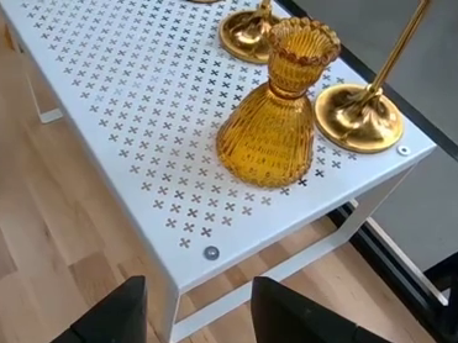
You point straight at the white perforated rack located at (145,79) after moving 3.1 centimeters to the left and 5.1 centimeters up.
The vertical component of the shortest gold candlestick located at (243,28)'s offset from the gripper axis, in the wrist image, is 9.1 centimeters up.
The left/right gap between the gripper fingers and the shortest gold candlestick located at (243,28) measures 5.1 centimeters to the right.
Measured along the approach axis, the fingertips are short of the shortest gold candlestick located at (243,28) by 27.9 centimeters.
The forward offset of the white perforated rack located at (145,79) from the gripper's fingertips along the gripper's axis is 24.3 centimeters.
